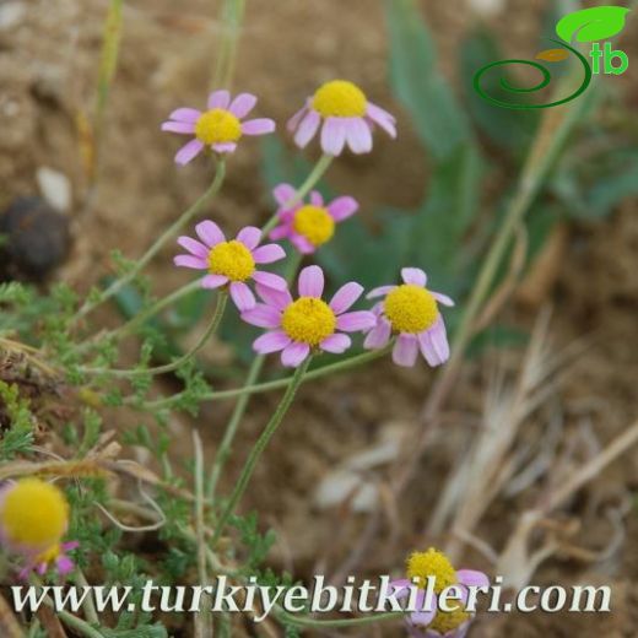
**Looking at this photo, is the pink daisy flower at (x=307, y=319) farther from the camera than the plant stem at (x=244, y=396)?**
no

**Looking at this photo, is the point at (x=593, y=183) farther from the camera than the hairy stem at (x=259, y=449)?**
yes

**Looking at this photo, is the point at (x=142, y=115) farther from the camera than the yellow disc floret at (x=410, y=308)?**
yes

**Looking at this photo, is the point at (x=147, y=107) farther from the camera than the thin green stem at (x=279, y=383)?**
yes

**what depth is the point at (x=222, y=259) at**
271 mm from the camera.

